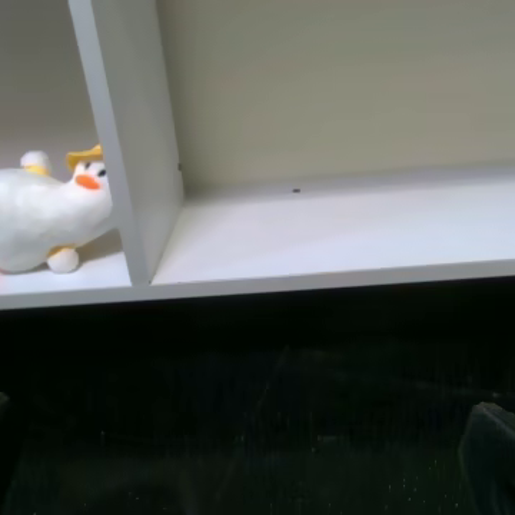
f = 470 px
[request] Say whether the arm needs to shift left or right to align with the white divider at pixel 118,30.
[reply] left
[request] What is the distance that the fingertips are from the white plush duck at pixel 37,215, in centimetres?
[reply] 27
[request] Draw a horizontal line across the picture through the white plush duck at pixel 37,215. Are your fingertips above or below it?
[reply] below
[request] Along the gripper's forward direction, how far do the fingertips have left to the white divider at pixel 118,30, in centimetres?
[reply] 25
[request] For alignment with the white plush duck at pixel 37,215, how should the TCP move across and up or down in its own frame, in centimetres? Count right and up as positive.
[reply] [-14, -5]
